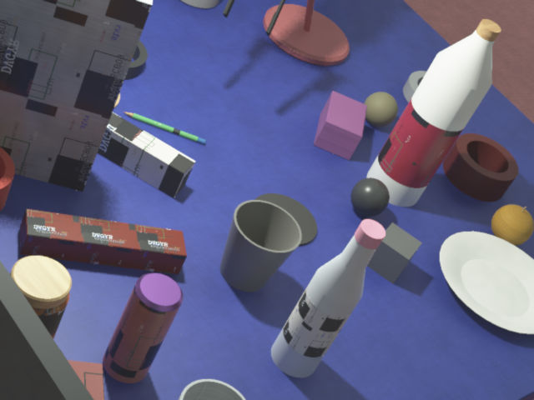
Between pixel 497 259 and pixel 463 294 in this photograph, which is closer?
pixel 463 294

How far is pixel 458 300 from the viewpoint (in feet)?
5.087

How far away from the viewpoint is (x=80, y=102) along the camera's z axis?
4.350ft

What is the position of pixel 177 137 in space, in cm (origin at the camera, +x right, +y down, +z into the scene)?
(-12.9, -9.0, 157.8)

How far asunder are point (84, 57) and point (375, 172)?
547 mm

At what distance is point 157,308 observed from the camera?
113.8 centimetres

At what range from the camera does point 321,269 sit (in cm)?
125.5

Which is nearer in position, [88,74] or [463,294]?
[88,74]

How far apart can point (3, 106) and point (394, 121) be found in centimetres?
73.5

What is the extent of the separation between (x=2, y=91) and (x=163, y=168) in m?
0.249

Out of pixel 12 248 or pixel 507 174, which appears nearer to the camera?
pixel 12 248

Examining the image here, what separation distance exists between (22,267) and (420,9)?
2864mm

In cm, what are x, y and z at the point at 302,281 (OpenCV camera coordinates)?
(4.7, 10.8, 145.6)

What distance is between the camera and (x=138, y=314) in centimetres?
115.0

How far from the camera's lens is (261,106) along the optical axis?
5.635 feet

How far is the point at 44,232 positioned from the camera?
1.292 meters

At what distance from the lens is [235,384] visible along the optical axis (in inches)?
50.42
